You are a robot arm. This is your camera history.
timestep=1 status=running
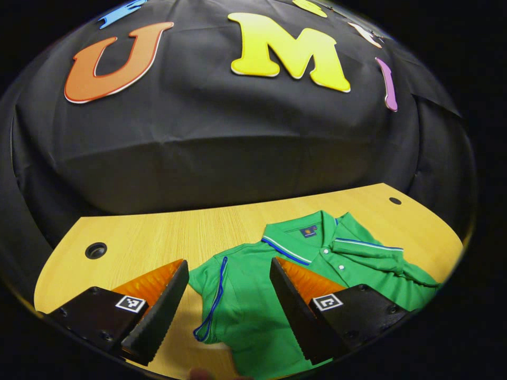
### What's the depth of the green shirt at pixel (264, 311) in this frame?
6.0 in

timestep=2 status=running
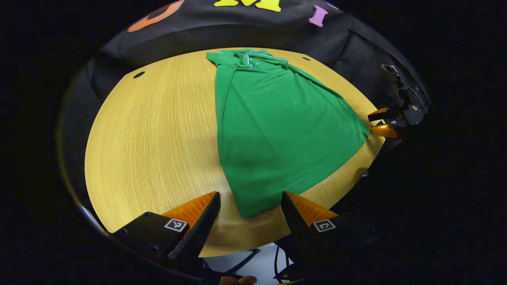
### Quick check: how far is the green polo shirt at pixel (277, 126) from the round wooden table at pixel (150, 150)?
8.0 in

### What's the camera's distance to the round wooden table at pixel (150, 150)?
5.7 in

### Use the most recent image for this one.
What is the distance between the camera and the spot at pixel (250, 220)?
4.9 in

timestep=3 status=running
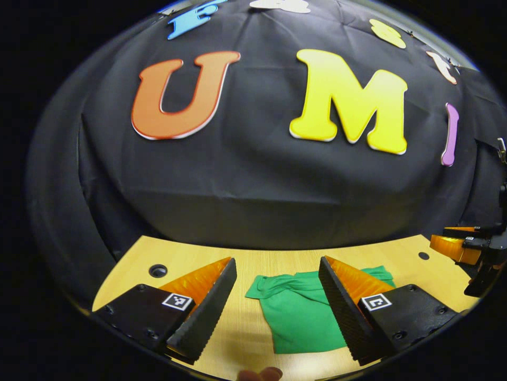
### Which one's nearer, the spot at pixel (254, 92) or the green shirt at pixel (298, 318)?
the green shirt at pixel (298, 318)

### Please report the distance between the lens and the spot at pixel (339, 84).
11.2 in

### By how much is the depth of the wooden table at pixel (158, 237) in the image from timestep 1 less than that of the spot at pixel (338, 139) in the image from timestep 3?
2.9 in

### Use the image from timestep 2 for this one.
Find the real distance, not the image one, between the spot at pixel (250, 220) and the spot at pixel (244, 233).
0.8 in

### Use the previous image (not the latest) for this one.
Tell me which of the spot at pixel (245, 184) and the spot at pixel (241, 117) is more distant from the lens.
the spot at pixel (241, 117)

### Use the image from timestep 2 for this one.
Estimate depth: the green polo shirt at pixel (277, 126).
7.7 in

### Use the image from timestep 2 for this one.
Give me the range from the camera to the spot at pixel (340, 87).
14.1 in

